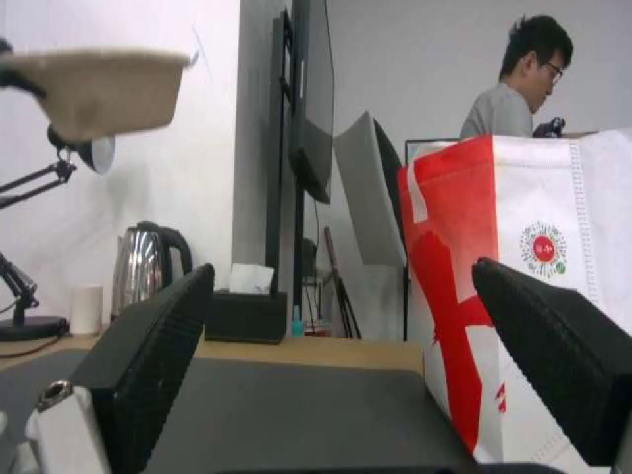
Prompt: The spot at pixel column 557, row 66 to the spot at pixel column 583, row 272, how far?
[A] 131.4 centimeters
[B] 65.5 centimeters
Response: [A]

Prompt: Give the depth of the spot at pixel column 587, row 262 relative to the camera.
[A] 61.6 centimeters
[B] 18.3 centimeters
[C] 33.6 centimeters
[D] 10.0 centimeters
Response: [C]

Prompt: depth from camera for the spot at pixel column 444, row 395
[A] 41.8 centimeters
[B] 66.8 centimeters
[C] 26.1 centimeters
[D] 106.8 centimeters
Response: [A]

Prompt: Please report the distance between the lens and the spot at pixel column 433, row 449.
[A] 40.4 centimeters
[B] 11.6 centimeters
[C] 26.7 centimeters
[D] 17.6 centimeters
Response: [A]

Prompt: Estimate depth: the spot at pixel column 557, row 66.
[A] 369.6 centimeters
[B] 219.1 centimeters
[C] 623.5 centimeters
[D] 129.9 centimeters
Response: [D]

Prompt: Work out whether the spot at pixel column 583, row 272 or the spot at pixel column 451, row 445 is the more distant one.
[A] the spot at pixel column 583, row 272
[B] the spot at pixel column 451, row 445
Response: [B]

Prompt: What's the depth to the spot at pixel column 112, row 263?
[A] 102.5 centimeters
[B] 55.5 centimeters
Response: [A]

